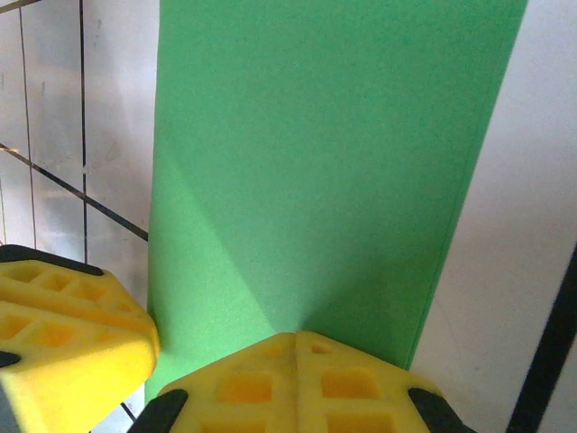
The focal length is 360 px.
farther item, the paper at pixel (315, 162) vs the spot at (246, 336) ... the spot at (246, 336)
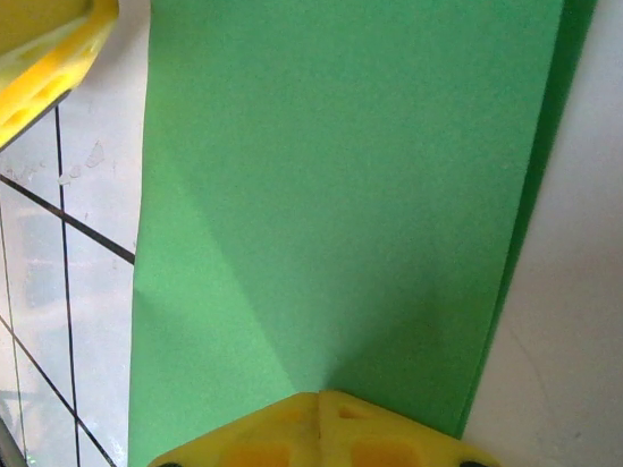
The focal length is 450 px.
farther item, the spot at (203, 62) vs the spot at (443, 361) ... the spot at (203, 62)
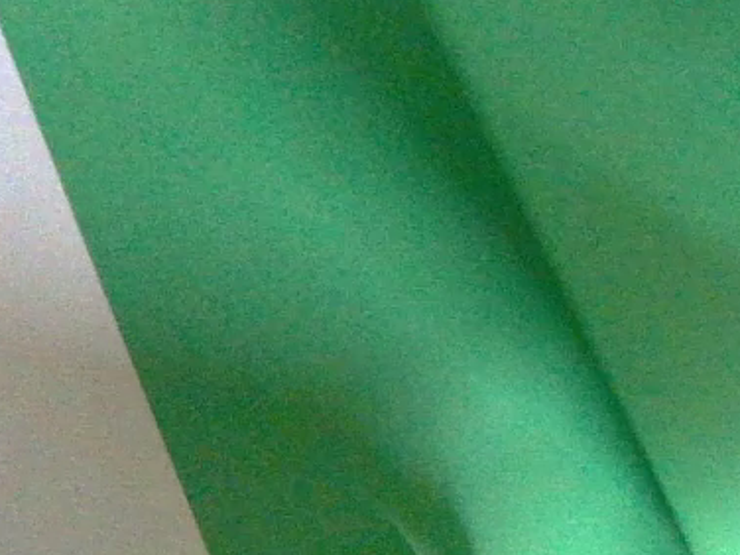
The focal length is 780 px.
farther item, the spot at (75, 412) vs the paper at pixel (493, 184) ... the paper at pixel (493, 184)
